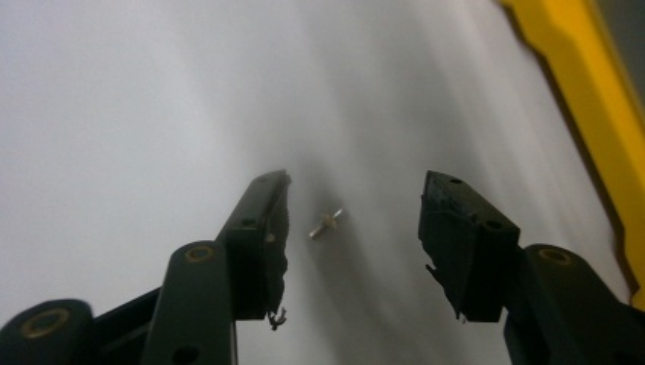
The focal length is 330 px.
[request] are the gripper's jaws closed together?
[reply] no, they're open
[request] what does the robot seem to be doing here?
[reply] it seems to be lining up its gripper to pick up a tiny metal part.
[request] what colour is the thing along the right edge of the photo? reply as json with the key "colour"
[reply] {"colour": "yellow"}
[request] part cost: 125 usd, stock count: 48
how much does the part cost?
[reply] the part costs 125 usd.
[request] Find the depth of the spot at column 90, row 279. Roughly is fine.
[reply] 133 mm
[request] Depth to the spot at column 504, row 31, please. Roughly is fine.
[reply] 140 mm
[request] Has the spot at column 370, row 172 got more than 80 mm of space between it and the camera?
[reply] yes
